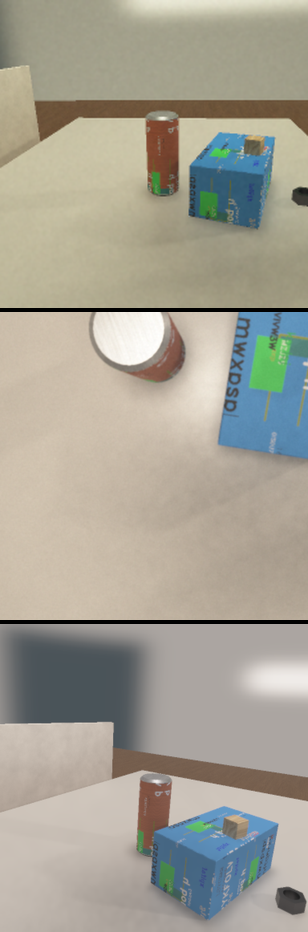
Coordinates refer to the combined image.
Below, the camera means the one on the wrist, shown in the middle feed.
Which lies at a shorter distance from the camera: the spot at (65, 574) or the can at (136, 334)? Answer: can at (136, 334)
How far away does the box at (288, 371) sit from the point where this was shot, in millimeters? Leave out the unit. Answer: 335
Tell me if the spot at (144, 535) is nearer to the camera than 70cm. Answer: yes
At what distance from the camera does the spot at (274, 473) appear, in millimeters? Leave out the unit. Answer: 425
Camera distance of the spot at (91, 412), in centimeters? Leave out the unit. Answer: 44.3
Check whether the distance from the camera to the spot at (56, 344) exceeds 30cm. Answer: yes
